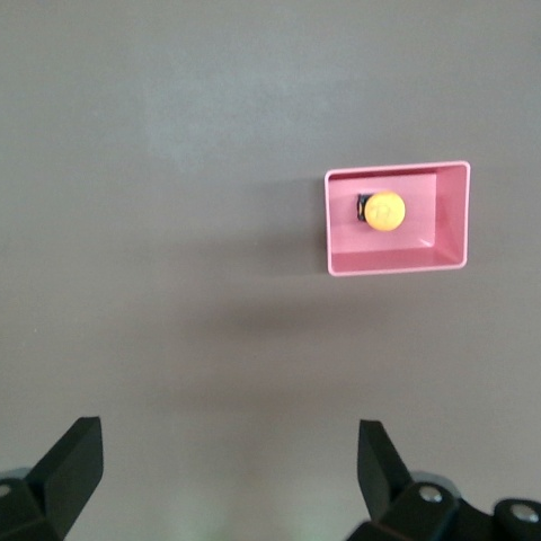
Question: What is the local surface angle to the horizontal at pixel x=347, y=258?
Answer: 82 deg.

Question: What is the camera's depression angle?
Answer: 76 deg.

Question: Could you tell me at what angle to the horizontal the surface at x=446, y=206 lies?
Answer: 86 deg.

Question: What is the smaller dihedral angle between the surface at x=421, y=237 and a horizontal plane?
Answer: 1 deg.

